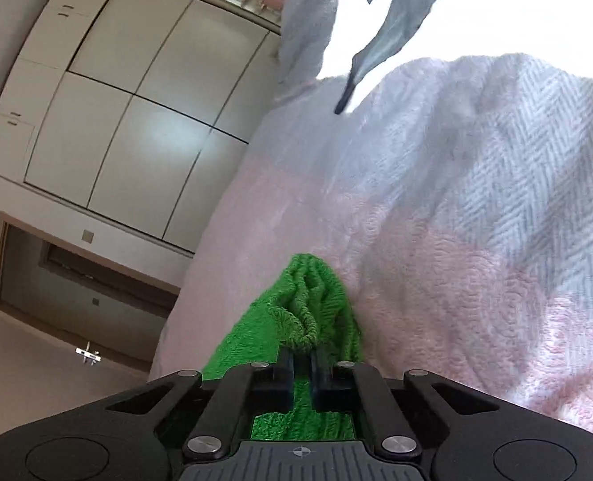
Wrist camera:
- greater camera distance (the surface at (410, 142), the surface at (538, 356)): the surface at (410, 142)
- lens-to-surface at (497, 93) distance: 17.2 centimeters
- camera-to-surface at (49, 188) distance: 196.1 centimeters
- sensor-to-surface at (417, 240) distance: 20.5 centimeters
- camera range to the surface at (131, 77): 189.3 centimeters
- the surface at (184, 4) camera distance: 181.5 centimeters
